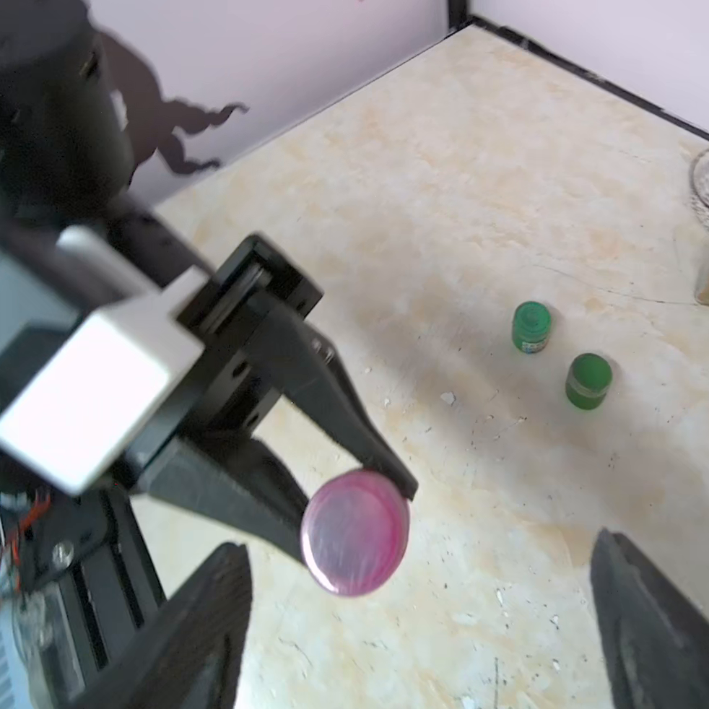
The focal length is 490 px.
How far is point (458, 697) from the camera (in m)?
0.317
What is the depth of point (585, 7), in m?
0.680
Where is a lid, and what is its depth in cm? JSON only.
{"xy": [353, 525], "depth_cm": 15.1}
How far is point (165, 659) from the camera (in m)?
0.068
